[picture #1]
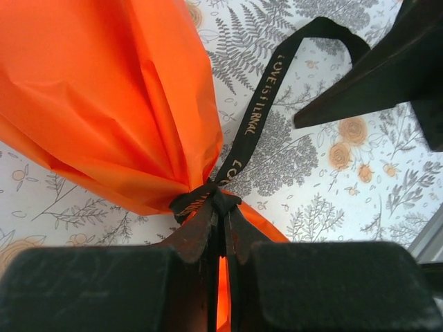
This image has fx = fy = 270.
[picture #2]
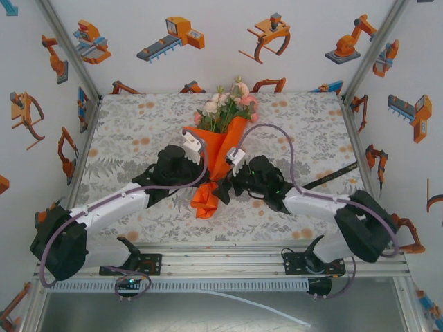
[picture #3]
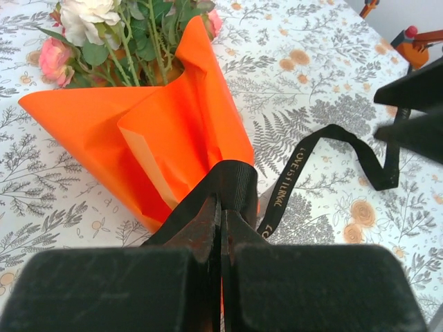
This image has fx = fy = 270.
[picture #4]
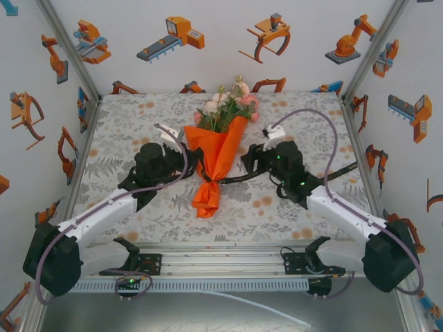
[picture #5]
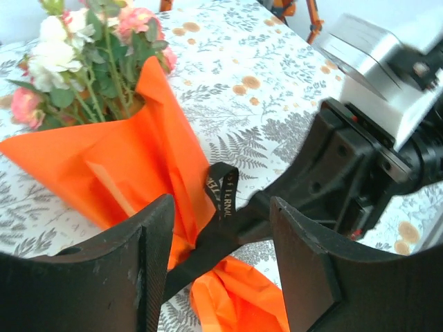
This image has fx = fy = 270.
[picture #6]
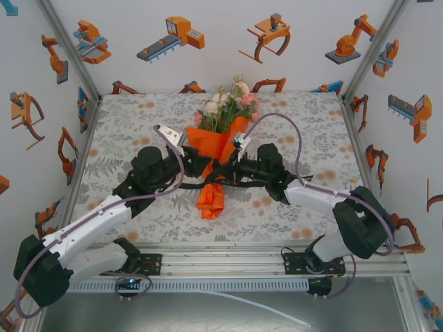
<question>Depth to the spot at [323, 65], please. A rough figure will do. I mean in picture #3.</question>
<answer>Roughly 515 millimeters from the viewpoint.</answer>
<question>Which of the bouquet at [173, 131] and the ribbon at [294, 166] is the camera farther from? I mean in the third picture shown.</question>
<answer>the ribbon</answer>
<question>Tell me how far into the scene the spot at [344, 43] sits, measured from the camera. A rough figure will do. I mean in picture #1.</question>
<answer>I'd estimate 346 millimeters.</answer>
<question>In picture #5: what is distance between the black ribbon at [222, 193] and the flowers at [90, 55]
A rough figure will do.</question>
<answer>Roughly 283 millimeters in a straight line.</answer>
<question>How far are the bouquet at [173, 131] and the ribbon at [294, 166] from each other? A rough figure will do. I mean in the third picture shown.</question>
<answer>It's about 195 millimeters.</answer>
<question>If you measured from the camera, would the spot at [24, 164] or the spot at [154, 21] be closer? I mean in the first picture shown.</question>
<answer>It's the spot at [154, 21].</answer>
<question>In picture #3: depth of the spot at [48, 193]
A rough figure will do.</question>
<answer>I'd say 299 millimeters.</answer>
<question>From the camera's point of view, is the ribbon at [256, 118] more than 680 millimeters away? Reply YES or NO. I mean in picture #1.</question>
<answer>NO.</answer>
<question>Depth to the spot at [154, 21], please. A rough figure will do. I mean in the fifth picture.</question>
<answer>The camera is 452 millimeters from the spot at [154, 21].</answer>
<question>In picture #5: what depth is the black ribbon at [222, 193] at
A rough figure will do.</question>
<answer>That's 301 millimeters.</answer>
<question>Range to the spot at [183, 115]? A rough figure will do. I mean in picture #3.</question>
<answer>About 311 millimeters from the camera.</answer>
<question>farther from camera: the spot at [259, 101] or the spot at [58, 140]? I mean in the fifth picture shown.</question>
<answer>The spot at [259, 101], by depth.</answer>
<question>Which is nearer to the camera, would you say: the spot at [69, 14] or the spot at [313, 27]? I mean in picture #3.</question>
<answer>Going with the spot at [69, 14].</answer>
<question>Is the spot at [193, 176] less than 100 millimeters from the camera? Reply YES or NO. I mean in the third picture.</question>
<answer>NO.</answer>
